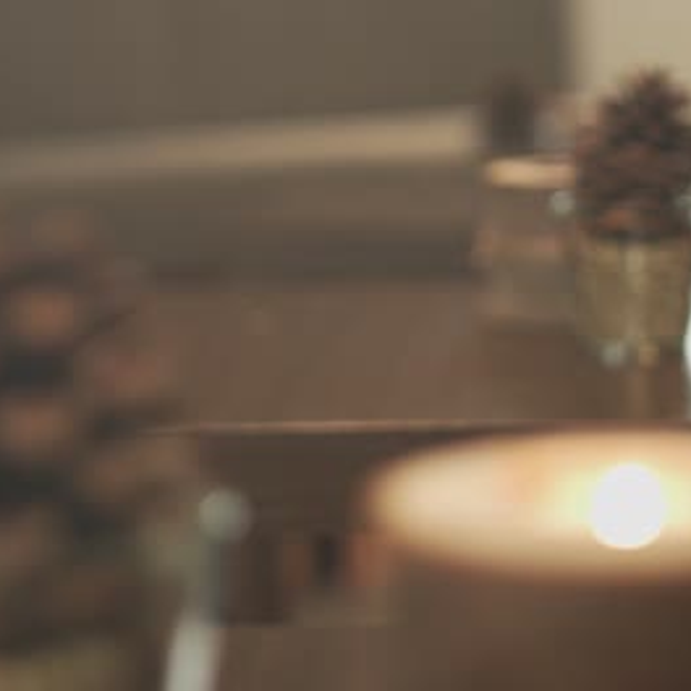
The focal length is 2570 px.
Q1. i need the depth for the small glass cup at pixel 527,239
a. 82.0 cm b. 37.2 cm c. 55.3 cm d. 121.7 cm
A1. d

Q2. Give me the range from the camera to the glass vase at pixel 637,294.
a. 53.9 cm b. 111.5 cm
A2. b

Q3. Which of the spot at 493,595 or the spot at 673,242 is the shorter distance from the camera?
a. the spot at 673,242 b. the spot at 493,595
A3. b

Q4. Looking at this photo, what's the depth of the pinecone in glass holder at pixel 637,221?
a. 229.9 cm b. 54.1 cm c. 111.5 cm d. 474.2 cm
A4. c

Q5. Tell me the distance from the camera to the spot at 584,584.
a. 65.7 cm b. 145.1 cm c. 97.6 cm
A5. a

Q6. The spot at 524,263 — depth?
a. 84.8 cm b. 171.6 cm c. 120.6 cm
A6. c

